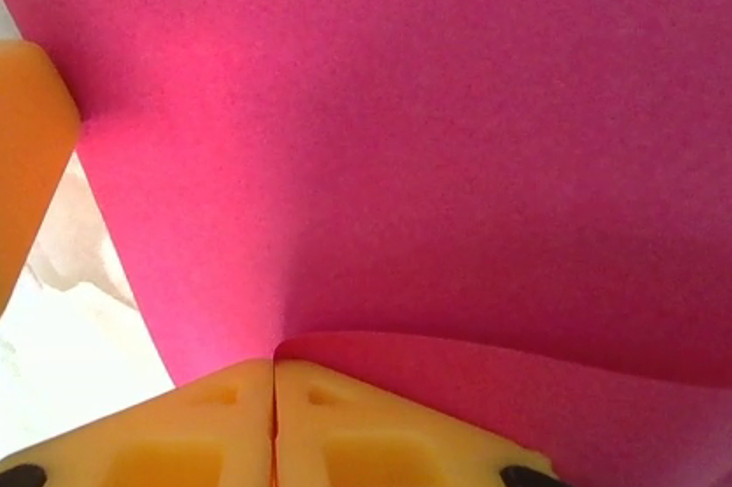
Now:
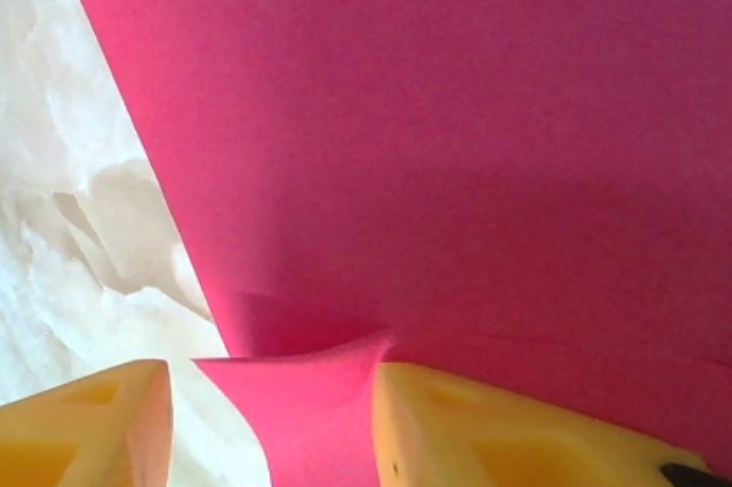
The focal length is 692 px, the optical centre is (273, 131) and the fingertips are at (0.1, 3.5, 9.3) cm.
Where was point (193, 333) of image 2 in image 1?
[125, 326]
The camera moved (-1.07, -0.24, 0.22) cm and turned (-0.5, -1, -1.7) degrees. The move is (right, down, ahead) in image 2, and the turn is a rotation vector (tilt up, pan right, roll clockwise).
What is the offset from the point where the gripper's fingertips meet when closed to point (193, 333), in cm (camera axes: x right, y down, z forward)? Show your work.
In image 1: (125, 326)
Lens distortion: small
Corrected for the turn = (125, 326) rotated by (0.5, 1, 1.7) degrees = (132, 315)
Disparity in x = 132 - 193 = -61 px
Pixels from centre = 132 - 273 = -141 px
Depth = (focal length · move right - pixels from centre · move ahead) / disparity = (692 · (-1.07) - (-141) · 0.22) / (-61) = (-740.44 - (-31.02)) / (-61) = -709.42 / (-61) = 11.6 cm
Right of the camera = (x - centre x) · depth / focal length = (193 - 273) · 11.6 / 692 = -1.3 cm
Down from the camera = (y - centre y) · depth / focal length = (333 - 131) · 11.6 / 692 = 3.4 cm
From the fingertips = (right, down, depth) - fingertips = (-1.3, 3.4, 11.6) - (0.1, 3.5, 9.3) = (-1.4, -0.1, 2.3) cm
If I closed now, would that point be between the fingertips? no
